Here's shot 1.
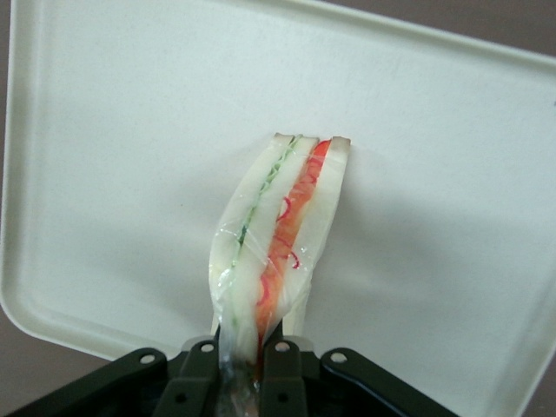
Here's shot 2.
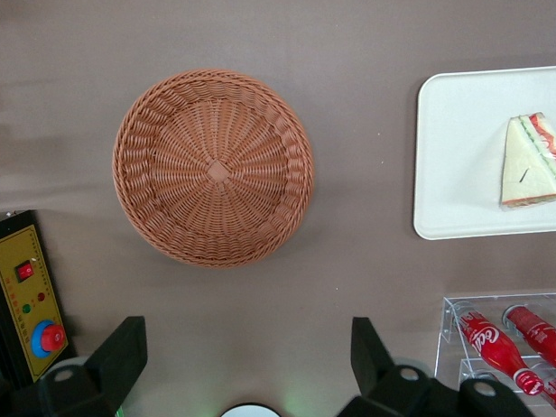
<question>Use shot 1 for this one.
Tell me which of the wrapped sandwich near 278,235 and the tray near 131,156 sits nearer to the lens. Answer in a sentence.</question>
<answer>Between the tray near 131,156 and the wrapped sandwich near 278,235, the nearer to the camera turns out to be the wrapped sandwich.</answer>
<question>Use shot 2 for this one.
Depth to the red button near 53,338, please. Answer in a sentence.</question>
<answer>As far as I can tell, the red button near 53,338 is 22.6 inches from the camera.</answer>
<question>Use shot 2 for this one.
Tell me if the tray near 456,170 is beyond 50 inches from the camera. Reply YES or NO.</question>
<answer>NO.</answer>
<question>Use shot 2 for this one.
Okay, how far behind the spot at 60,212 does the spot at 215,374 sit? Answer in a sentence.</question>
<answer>From the viewpoint, the spot at 215,374 is farther than the spot at 60,212 by approximately 3.5 inches.</answer>
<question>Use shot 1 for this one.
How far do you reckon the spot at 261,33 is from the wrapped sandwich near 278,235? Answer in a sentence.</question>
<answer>A string stretched from the spot at 261,33 to the wrapped sandwich near 278,235 would measure 5.0 inches.</answer>
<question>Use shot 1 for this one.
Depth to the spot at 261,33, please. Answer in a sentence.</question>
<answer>The photo places the spot at 261,33 at a depth of 7.9 inches.</answer>
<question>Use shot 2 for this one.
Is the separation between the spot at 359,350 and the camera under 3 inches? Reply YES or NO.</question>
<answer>NO.</answer>
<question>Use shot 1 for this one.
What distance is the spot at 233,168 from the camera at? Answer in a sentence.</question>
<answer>The depth of the spot at 233,168 is 8.6 inches.</answer>
